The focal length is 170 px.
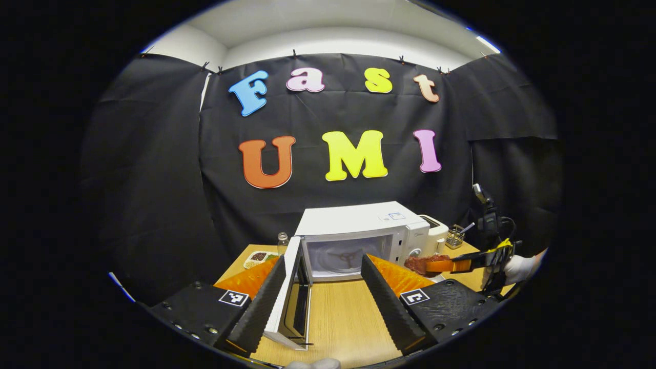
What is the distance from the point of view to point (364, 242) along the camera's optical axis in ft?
2.007

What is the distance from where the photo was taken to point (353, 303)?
369 millimetres

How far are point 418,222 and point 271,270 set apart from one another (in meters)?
0.439

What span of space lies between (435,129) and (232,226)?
138.5cm

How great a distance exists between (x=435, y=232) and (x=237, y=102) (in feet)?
3.930

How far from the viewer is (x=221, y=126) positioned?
2.358ft

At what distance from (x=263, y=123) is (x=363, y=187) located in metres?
0.666

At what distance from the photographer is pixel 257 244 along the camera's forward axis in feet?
2.716

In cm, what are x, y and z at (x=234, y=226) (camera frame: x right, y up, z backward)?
(-52.0, -25.4, -80.2)

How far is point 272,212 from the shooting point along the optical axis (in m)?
0.806

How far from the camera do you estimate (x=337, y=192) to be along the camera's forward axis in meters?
0.844

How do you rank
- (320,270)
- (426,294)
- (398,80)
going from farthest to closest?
1. (398,80)
2. (320,270)
3. (426,294)

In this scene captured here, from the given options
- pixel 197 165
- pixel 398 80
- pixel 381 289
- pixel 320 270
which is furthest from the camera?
pixel 398 80

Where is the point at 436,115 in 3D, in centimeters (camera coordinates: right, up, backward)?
(70.9, 52.4, -78.3)

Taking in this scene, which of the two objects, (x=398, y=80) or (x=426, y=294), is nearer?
(x=426, y=294)

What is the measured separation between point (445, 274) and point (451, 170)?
0.740 m

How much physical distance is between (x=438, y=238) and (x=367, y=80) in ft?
3.310

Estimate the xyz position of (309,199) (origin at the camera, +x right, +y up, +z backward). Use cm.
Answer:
(-8.6, -6.8, -82.8)

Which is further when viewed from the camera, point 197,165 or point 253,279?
point 197,165

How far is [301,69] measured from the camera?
2.411 feet

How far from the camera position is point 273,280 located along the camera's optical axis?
98 mm

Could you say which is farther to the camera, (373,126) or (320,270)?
(373,126)

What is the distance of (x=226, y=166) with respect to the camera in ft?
2.455
